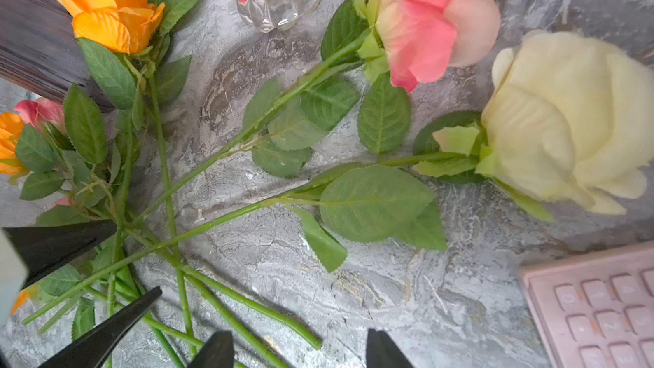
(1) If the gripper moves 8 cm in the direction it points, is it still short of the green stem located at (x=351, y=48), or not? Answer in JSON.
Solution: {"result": true}
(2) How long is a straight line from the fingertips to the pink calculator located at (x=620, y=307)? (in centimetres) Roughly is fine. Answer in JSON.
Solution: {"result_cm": 15}
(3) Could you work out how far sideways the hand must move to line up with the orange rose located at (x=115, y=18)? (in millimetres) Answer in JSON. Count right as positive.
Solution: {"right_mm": -149}
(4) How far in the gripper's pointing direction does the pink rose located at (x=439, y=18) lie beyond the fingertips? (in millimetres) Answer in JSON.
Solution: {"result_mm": 92}
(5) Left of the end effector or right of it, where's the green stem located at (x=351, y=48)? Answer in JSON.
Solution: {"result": "right"}
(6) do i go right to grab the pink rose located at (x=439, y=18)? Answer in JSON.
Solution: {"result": true}
